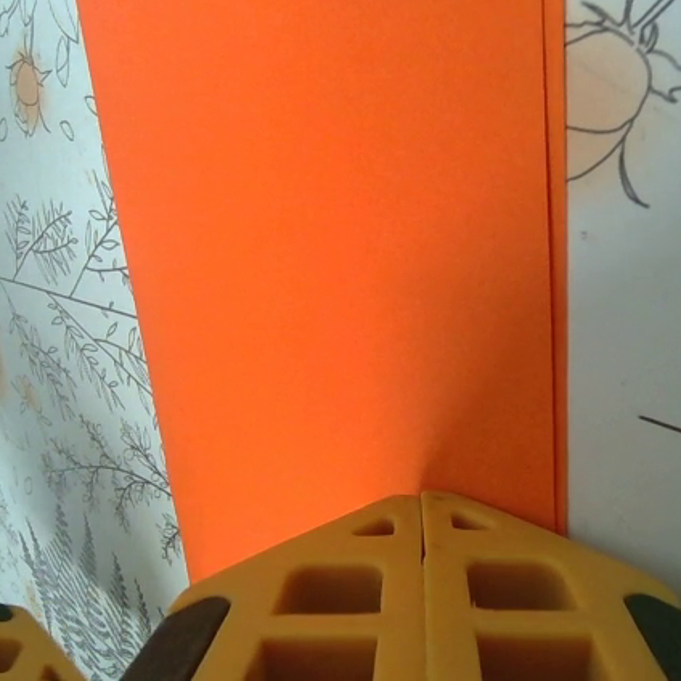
vertical aim offset for the bright orange paper sheet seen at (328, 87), gripper frame (inches): up: 2
